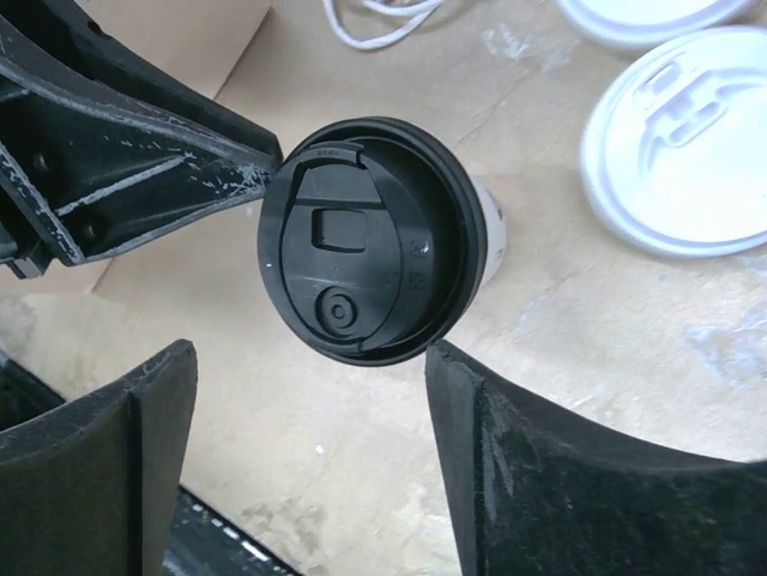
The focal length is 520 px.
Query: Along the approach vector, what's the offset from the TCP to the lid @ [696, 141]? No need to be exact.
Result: 9 cm.
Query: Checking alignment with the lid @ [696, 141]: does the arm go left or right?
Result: Right.
